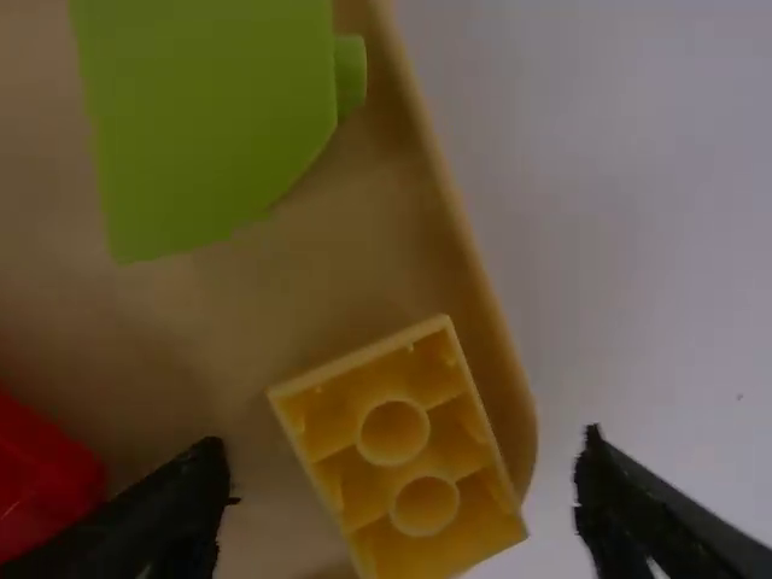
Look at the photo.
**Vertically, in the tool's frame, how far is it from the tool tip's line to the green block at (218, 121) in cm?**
6.7 up

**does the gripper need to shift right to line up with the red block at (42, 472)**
No.

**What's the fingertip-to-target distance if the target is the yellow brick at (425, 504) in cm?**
1.0

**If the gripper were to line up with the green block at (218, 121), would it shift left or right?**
left

